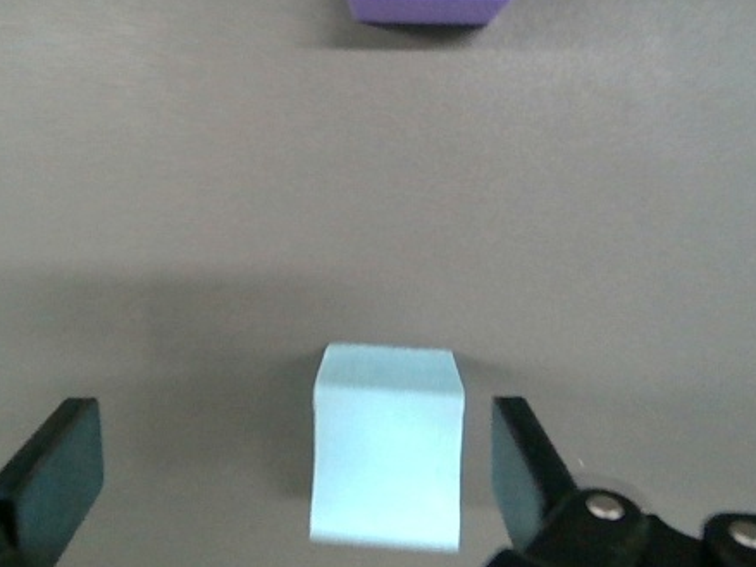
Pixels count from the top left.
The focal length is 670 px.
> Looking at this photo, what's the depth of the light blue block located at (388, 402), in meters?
0.25 m.
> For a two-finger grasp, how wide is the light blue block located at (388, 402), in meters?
0.06 m.
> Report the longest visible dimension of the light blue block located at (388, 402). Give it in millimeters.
82 mm.
